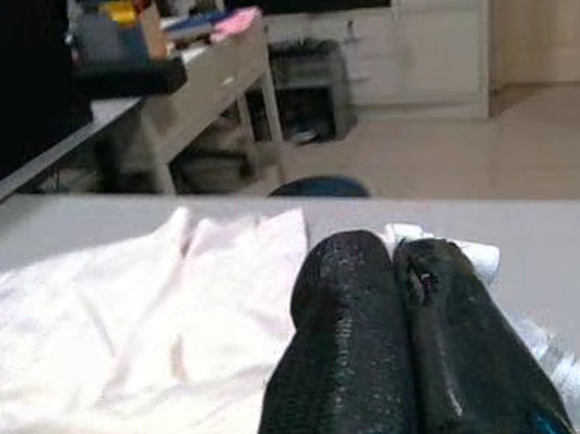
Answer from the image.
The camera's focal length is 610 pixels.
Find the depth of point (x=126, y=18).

1003 mm.

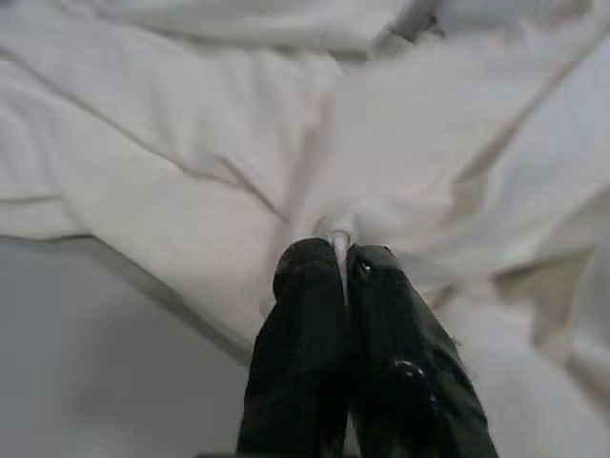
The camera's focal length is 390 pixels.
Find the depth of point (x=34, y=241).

189 mm.

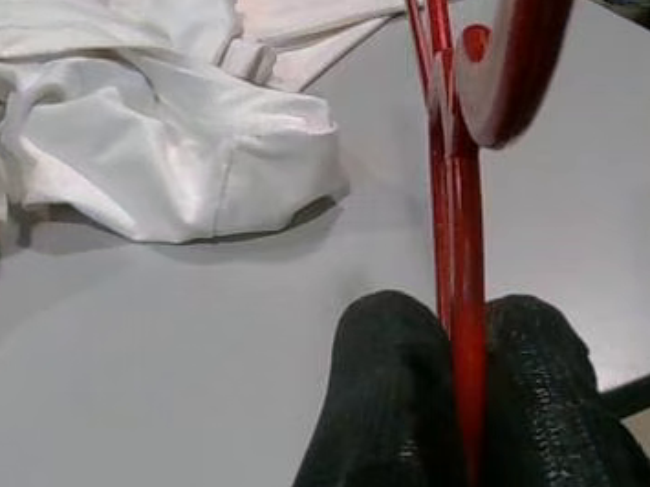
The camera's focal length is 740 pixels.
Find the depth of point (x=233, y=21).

408 mm.

